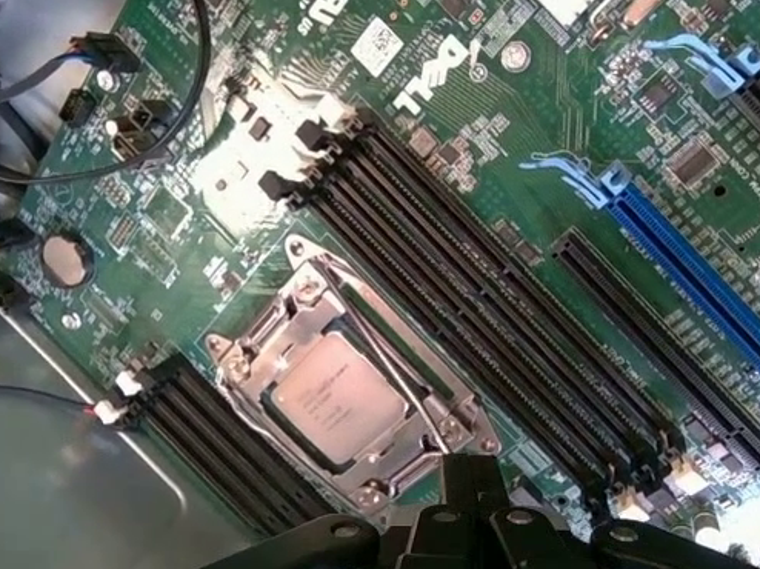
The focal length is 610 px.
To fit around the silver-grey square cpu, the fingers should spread 1.5 inches.
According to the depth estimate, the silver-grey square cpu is 8.5 inches from the camera.
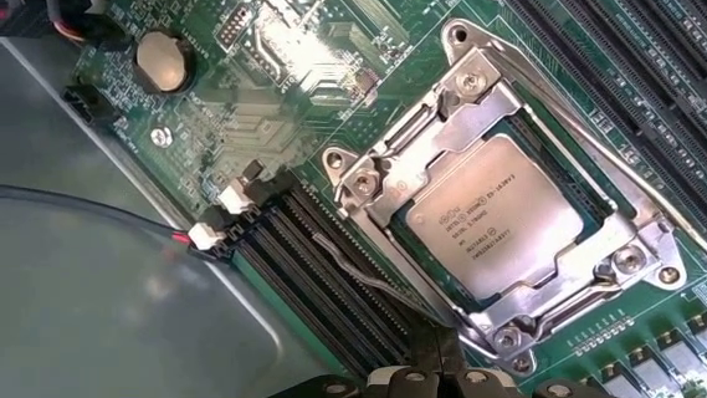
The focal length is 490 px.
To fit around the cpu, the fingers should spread 1.8 inches.
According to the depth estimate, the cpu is 5.9 inches from the camera.
